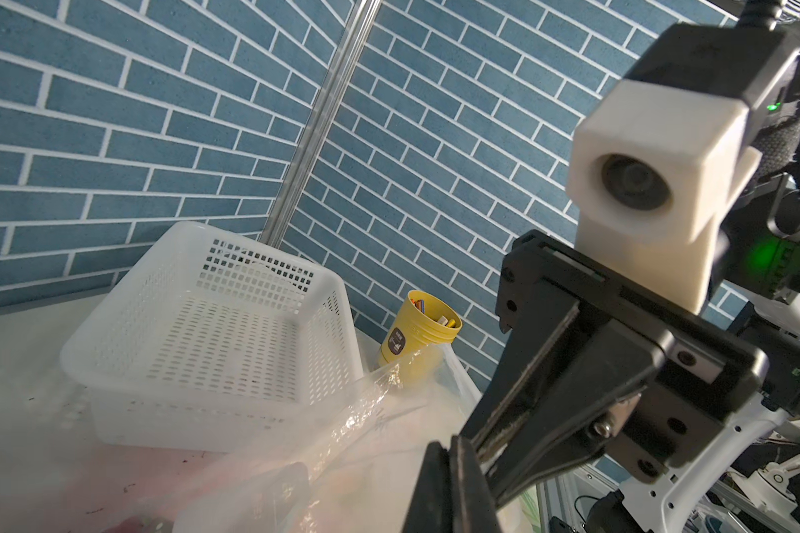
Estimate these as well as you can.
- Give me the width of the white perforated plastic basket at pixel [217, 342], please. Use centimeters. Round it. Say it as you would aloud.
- thirty-seven centimetres
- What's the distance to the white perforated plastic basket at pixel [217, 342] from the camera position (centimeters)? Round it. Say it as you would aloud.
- forty-eight centimetres
